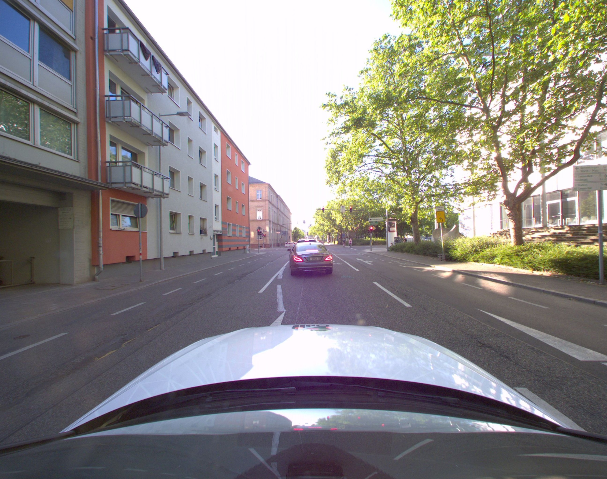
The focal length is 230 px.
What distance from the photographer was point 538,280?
759cm

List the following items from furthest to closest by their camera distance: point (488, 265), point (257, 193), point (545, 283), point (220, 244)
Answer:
point (257, 193), point (220, 244), point (488, 265), point (545, 283)

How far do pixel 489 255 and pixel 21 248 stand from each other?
19983mm

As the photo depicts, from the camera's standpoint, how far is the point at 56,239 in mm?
8594

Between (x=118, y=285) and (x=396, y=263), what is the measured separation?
45.6ft

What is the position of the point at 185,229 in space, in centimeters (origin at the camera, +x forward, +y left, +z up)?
(1544, 830, 56)

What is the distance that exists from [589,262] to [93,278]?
17.8 m

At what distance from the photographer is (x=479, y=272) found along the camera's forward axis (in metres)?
9.65

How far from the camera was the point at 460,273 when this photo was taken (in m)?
10.2

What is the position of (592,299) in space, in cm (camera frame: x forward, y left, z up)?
(547, -686, -146)

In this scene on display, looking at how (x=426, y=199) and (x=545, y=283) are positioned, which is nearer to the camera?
(x=545, y=283)

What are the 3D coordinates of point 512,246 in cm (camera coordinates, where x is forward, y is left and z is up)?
(1048, -944, -38)

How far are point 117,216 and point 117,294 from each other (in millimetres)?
4885

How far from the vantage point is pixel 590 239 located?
41.7ft

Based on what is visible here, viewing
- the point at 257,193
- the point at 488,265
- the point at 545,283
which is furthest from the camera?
the point at 257,193

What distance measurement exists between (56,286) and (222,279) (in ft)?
17.9

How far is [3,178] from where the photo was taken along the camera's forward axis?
6.46 m

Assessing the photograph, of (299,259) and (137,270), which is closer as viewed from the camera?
(299,259)

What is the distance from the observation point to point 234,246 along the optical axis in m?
25.2

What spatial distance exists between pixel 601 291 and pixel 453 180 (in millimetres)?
14957

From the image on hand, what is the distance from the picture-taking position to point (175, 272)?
1162cm

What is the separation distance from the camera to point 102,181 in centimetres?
934

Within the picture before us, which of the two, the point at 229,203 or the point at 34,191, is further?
the point at 229,203
